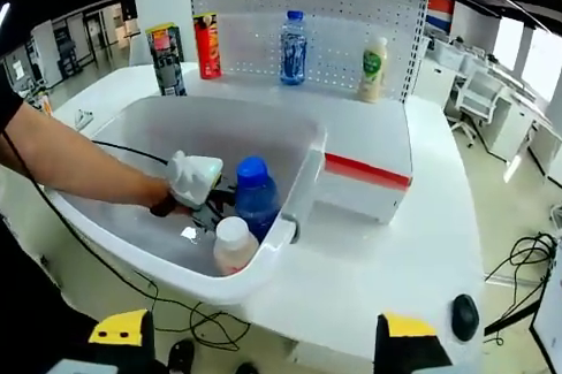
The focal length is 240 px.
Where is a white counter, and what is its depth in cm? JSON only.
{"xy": [371, 268], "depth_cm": 42.8}
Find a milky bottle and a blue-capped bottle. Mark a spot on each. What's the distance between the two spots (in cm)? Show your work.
Milky bottle: pixel (233, 245), depth ≈ 28.0 cm
Blue-capped bottle: pixel (253, 193), depth ≈ 32.2 cm
Difference in the image plane ≈ 6.6 cm
Depth difference = 32.2 - 28.0 = 4.2 cm
Distance = sqrt(difference in the image plane^2 + depth difference^2) = sqrt(6.6^2 + 4.2^2) = 7.8 cm
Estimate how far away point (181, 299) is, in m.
1.125
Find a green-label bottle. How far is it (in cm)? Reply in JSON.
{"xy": [374, 61], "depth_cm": 45.5}
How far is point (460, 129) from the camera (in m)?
2.223
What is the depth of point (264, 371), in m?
0.892
